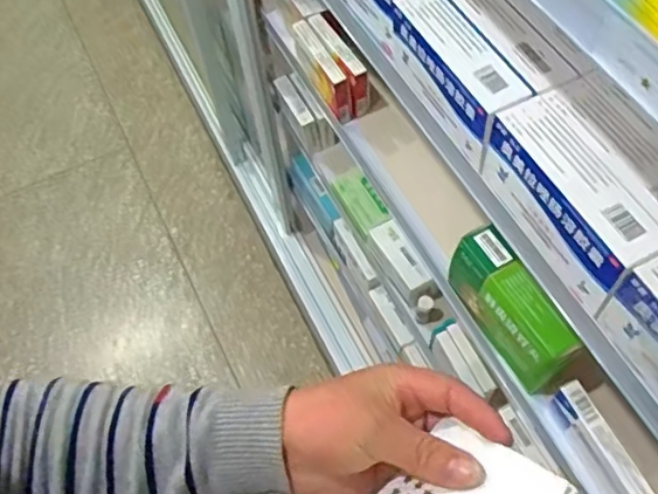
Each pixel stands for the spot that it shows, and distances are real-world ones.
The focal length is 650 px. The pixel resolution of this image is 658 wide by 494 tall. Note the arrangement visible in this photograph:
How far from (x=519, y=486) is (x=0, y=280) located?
1.69m

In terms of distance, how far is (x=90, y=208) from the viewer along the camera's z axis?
1797mm

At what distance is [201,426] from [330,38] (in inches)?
25.50

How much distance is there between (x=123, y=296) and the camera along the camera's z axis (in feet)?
5.45

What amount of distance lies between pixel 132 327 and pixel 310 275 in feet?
1.48

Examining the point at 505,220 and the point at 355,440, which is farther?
the point at 505,220

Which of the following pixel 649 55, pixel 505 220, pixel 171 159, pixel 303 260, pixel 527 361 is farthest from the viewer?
pixel 171 159

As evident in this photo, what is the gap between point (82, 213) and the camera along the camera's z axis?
179.4cm

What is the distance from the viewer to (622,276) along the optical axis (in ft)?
1.40

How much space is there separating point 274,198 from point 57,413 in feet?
4.02

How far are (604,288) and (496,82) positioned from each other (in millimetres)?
180

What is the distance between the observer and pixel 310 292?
1.61 meters

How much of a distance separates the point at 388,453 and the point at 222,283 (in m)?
1.33

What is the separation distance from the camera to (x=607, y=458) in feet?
1.98

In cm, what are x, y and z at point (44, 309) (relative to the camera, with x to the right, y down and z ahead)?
(-74.9, 16.4, 175.4)

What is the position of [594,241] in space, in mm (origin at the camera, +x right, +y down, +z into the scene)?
(182, -4, 445)

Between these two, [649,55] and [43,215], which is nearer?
[649,55]

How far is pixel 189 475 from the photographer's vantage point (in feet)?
1.28

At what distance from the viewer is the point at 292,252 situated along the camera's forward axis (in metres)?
1.61

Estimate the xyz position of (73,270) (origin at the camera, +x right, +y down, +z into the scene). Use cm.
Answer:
(-65.7, 6.1, 170.3)

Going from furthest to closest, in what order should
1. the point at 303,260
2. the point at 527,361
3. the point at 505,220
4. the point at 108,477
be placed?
the point at 303,260 > the point at 527,361 > the point at 505,220 > the point at 108,477

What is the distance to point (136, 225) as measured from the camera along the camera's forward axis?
5.716 ft
